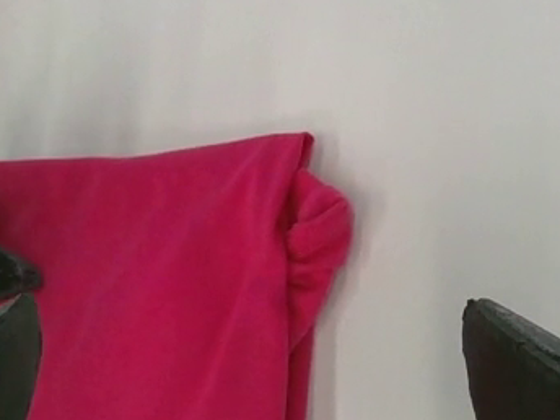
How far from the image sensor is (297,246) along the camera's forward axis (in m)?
0.324

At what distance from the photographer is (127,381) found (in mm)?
351

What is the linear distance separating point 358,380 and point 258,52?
187 mm

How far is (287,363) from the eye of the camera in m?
0.312

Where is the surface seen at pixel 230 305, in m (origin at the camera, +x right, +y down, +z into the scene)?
(-0.024, 0.046, 0.336)

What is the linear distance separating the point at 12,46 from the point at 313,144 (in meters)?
0.275

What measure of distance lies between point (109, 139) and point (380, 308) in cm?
20.6

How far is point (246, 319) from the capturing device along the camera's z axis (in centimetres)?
32.8

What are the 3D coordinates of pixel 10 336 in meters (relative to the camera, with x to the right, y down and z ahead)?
(-0.050, 0.023, 0.129)

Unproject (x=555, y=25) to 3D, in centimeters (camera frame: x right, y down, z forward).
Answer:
(12.1, -8.1, 31.0)

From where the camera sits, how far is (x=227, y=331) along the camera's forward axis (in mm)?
331

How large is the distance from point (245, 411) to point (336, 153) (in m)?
0.128

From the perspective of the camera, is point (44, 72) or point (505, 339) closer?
point (505, 339)

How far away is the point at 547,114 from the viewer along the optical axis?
299 mm

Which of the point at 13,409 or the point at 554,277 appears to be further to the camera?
the point at 554,277

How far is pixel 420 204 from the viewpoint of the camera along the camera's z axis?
31.4 centimetres

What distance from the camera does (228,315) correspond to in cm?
33.5

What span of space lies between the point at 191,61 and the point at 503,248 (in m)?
0.215

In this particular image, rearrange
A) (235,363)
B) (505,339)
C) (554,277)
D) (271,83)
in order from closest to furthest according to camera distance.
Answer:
(505,339), (554,277), (235,363), (271,83)

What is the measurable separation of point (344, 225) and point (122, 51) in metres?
0.208

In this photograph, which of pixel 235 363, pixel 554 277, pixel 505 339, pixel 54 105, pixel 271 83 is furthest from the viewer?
pixel 54 105

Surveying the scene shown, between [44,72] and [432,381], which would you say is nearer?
[432,381]

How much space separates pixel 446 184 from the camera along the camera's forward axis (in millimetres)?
311
